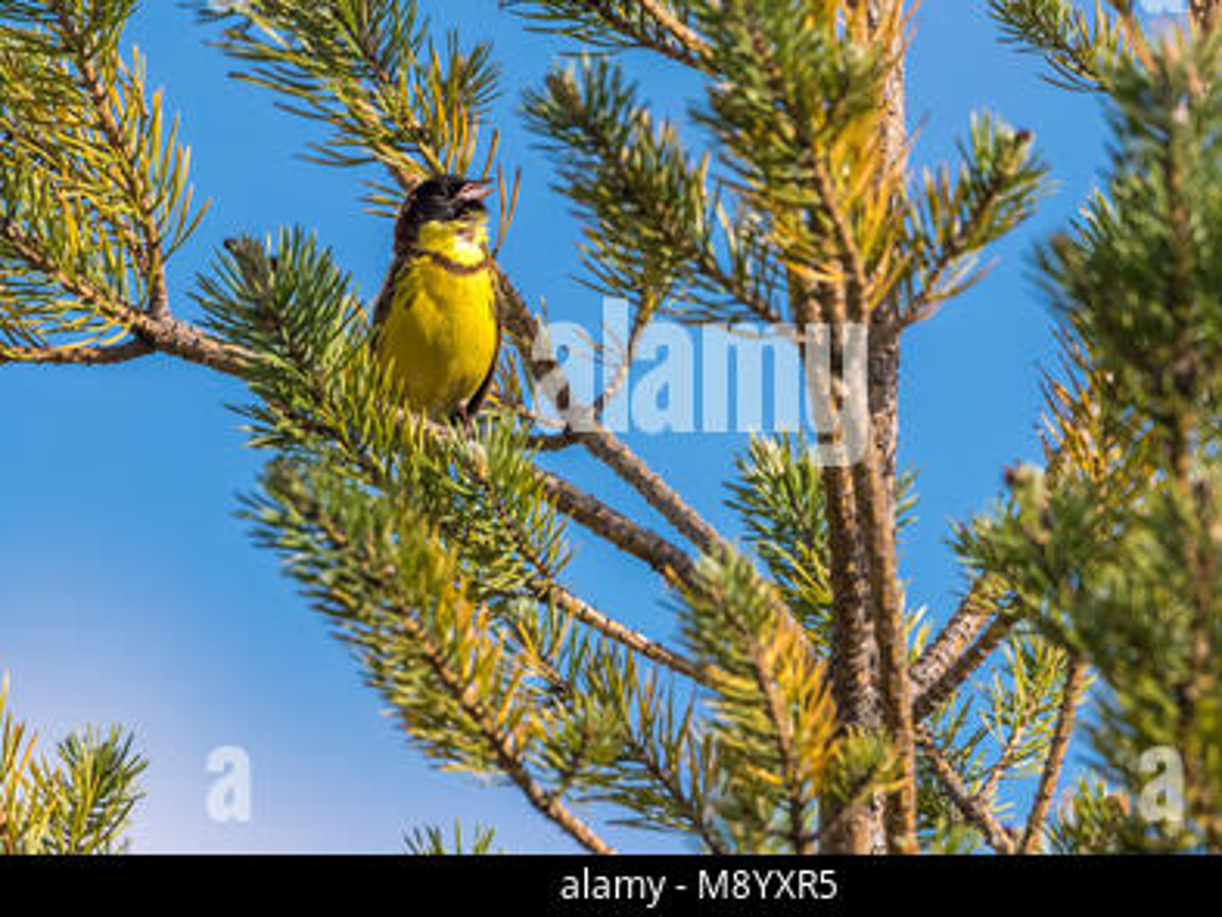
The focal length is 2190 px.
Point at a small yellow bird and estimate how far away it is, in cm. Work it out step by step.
Pixel: (439, 299)
Edge pixels: (436, 414), (443, 175)
Size in pixels = √((443 − 436)² + (414 − 175)²) = 239 px
Actual size ≈ 10.3 cm
Distance = focal length × actual size / size in pixels = 2190 × 10.3 / 239 = 94.4 cm
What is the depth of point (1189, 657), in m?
0.48
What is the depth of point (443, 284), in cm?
93.2
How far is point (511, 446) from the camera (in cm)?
60.7
